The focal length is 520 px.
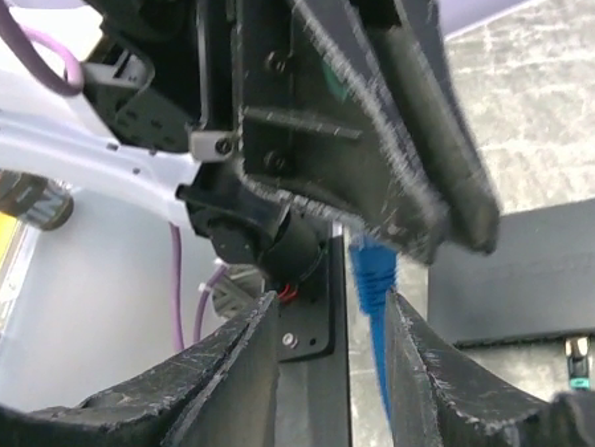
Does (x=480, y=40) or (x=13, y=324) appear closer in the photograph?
(x=480, y=40)

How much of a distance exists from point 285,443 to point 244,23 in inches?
13.49

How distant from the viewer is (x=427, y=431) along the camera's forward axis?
0.066 m

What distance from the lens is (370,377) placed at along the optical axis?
15.82 inches

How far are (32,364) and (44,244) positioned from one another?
0.679 ft

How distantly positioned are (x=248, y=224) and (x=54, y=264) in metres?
0.468

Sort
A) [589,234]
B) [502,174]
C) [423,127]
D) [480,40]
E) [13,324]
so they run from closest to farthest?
[423,127]
[589,234]
[502,174]
[480,40]
[13,324]

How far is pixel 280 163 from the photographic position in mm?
171

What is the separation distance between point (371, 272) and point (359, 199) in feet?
0.094

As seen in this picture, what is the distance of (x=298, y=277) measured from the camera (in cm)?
47.1

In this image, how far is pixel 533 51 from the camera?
49.7cm

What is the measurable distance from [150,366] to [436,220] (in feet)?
1.595

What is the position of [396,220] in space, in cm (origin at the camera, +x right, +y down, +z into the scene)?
(2.3, -0.1, 12.1)

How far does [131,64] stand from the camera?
0.289m

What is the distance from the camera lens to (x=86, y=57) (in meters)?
0.296

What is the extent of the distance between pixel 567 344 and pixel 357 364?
0.533 ft

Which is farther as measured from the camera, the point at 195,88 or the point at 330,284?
the point at 330,284

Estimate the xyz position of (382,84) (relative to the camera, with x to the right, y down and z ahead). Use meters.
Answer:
(0.021, -0.034, 0.127)

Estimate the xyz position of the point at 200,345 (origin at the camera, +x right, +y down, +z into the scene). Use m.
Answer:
(-0.019, 0.024, 0.104)

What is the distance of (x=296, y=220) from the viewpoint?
0.458 m

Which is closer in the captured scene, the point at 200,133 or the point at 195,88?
the point at 200,133

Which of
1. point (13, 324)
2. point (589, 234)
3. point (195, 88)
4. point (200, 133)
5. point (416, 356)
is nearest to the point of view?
point (416, 356)

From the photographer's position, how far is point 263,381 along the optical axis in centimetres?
12.4
